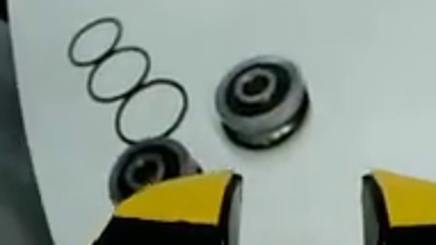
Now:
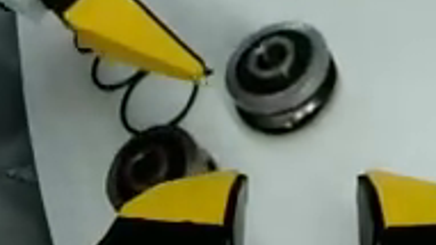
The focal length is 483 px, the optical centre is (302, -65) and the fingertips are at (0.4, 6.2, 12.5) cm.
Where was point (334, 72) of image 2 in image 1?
[307, 101]
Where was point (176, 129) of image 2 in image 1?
[169, 140]
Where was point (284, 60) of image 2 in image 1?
[266, 88]
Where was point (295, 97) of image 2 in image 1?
[275, 119]
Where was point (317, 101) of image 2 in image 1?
[293, 124]
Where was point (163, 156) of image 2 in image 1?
[160, 163]
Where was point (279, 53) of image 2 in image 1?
[262, 82]
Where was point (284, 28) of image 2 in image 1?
[265, 61]
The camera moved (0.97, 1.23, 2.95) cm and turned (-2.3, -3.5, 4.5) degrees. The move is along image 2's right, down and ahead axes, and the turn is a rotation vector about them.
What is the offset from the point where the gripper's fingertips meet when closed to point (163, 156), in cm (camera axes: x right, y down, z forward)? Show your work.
Same point in image 1: (160, 163)
Lens distortion: noticeable, but triangulation still works here
Corrected for the turn = (160, 163) rotated by (2.3, 3.5, -4.5) degrees = (211, 146)
Parallax in x = 211 - 163 = 48 px
Pixels from centre = 211 - 302 = -91 px
Depth = (focal length · move right - pixels from centre · move ahead) / parallax = (483 · 0.97 - (-91) · 2.95) / 48 = (468.51 - (-268.45)) / 48 = 736.96 / 48 = 15.4 cm
Right of the camera ≈ -5.0 cm
Down from the camera ≈ 7.8 cm
From the fingertips = (right, down, depth) - fingertips = (-5.0, 7.8, 15.4) - (0.4, 6.2, 12.5) = (-5.4, 1.6, 2.9) cm
Between the fingers? no
